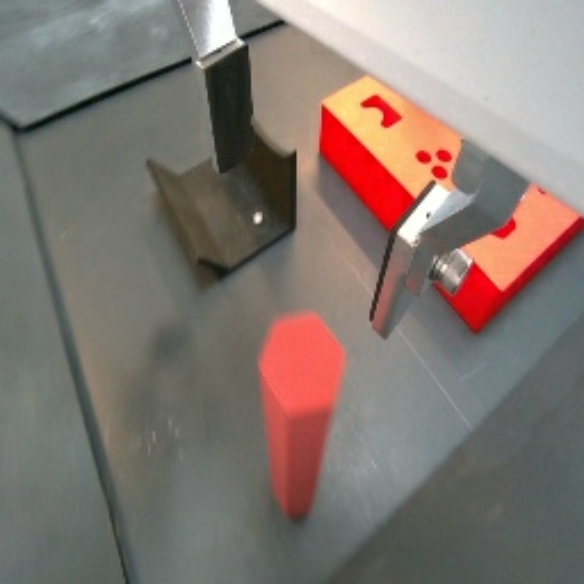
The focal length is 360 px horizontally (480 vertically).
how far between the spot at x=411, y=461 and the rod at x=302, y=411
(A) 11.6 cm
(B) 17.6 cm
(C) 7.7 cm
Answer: B
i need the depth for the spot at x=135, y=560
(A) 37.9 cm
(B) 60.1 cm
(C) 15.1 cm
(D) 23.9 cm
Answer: D
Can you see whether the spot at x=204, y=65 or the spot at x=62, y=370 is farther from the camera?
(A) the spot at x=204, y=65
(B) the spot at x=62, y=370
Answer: B
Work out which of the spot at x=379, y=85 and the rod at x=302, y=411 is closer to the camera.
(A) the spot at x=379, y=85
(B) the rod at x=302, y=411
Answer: B
